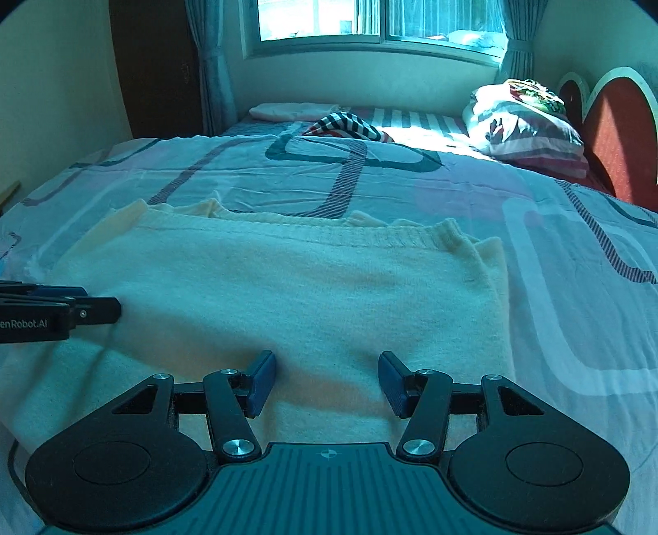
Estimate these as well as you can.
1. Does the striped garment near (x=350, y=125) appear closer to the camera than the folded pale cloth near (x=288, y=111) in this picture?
Yes
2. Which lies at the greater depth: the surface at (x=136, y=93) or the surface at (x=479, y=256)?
The surface at (x=136, y=93)
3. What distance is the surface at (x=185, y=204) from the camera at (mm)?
330 mm
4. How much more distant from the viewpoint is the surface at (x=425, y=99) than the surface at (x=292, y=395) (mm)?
1422 mm
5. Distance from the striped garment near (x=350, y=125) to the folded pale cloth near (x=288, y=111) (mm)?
897 mm
